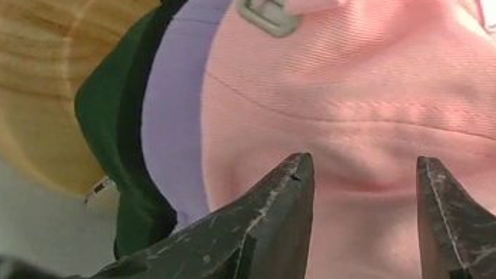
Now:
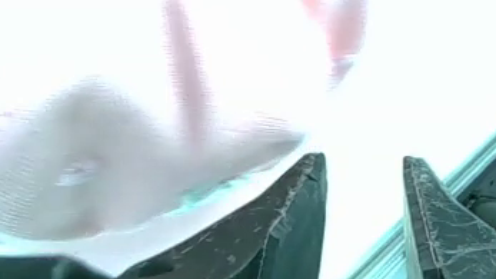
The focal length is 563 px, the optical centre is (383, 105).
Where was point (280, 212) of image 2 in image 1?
on the gripper
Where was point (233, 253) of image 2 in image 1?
on the gripper
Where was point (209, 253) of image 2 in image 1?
on the gripper
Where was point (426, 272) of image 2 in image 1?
on the gripper
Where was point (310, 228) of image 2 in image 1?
on the gripper
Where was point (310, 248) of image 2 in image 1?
on the gripper
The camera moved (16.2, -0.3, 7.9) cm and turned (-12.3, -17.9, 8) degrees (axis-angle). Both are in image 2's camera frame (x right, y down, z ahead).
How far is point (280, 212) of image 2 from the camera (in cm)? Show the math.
Match in image 1: it moves with the camera, so can't triangulate
Depth ≈ 10.0 cm
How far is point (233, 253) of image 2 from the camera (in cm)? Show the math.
Match in image 1: it moves with the camera, so can't triangulate
Depth ≈ 8.2 cm
